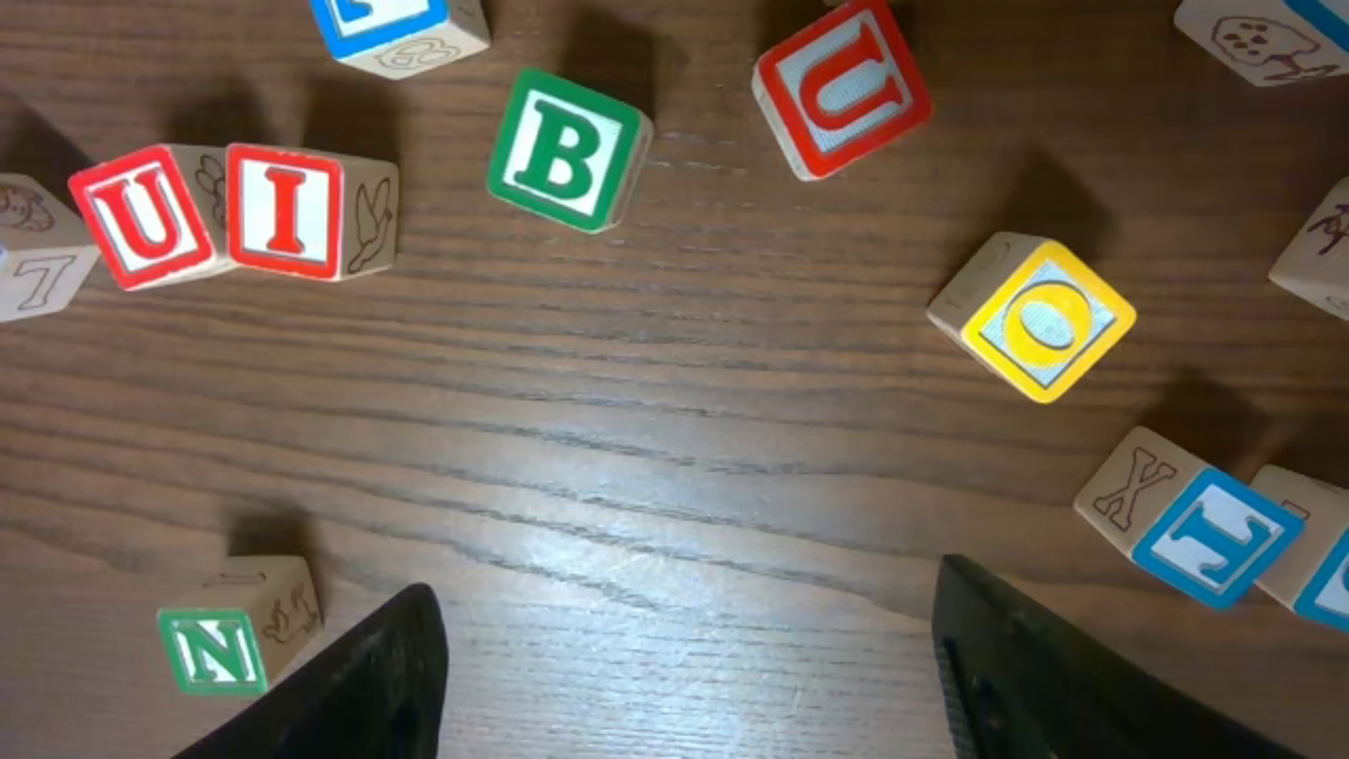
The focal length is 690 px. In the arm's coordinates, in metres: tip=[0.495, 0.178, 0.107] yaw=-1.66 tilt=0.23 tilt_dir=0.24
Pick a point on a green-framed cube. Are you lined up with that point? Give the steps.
Green-framed cube: at (574, 140)
Going straight down, the gripper lands at: (697, 414)
Offset right in the picture ≈ -0.028 m
Offset up in the picture ≈ 0.074 m
Picture right, in the arm's axes = (cos(yaw), sin(yaw)) = (cos(-1.66), sin(-1.66)) = (-0.089, -0.996)
Picture up, in the arm's axes = (-sin(yaw), cos(yaw)) = (0.996, -0.089)
Move = offset right × picture right + offset up × picture up = -0.028 × (-0.089, -0.996) + 0.074 × (0.996, -0.089) = (0.076, 0.021) m
New position = tip + move = (0.495, 0.178) + (0.076, 0.021) = (0.571, 0.199) m
Distance to move = √(0.076² + 0.021²) = 0.079 m
Lined up (within 0.02 m)? 0.079 ≥ 0.02, so no
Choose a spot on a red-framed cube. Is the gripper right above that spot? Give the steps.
Red-framed cube: at (310, 199)
Going straight down, the gripper lands at: (697, 414)
Offset right in the picture ≈ -0.093 m
Offset up in the picture ≈ 0.061 m
Picture right, in the arm's axes = (cos(yaw), sin(yaw)) = (cos(-1.66), sin(-1.66)) = (-0.089, -0.996)
Picture up, in the arm's axes = (-sin(yaw), cos(yaw)) = (0.996, -0.089)
Move = offset right × picture right + offset up × picture up = -0.093 × (-0.089, -0.996) + 0.061 × (0.996, -0.089) = (0.069, 0.087) m
New position = tip + move = (0.495, 0.178) + (0.069, 0.087) = (0.564, 0.265) m
Distance to move = √(0.069² + 0.087²) = 0.111 m
Lined up (within 0.02 m)? 0.111 ≥ 0.02, so no
